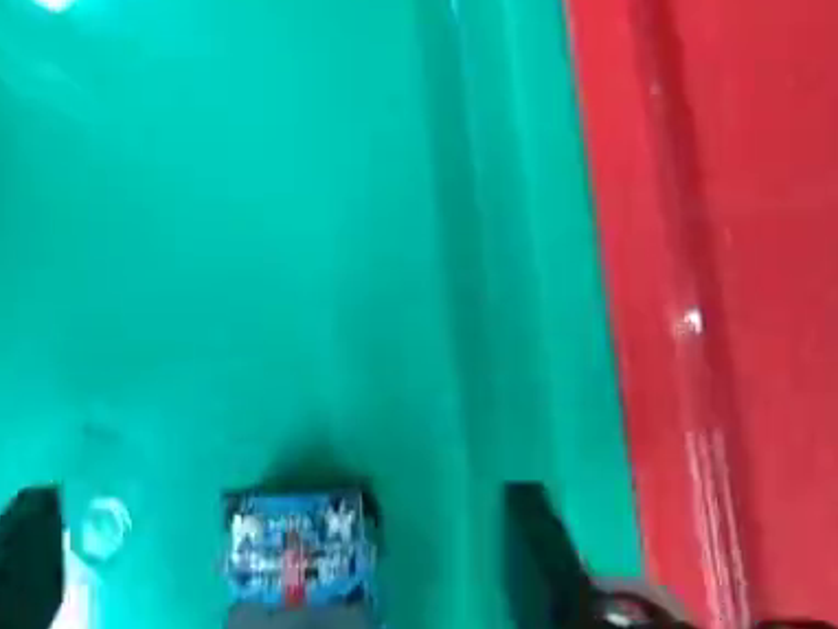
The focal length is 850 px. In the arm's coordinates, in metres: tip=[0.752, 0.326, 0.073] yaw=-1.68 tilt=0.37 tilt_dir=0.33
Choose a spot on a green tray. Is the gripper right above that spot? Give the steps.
Green tray: pixel (117, 178)
Where the gripper would land: (344, 469)
Offset right in the picture ≈ -0.064 m
Offset up in the picture ≈ 0.079 m
Picture right, in the arm's axes = (cos(yaw), sin(yaw)) = (cos(-1.68), sin(-1.68)) = (-0.109, -0.994)
Picture up, in the arm's axes = (-sin(yaw), cos(yaw)) = (0.994, -0.109)
Move = offset right * picture right + offset up * picture up = -0.064 * (-0.109, -0.994) + 0.079 * (0.994, -0.109) = (0.086, 0.055) m
Target = tip + move = (0.752, 0.326) + (0.086, 0.055) = (0.838, 0.381) m
Length of the move = sqrt(0.086^2 + 0.055^2) = 0.102 m
Lined up (within 0.02 m)? 0.102 >= 0.02, so no
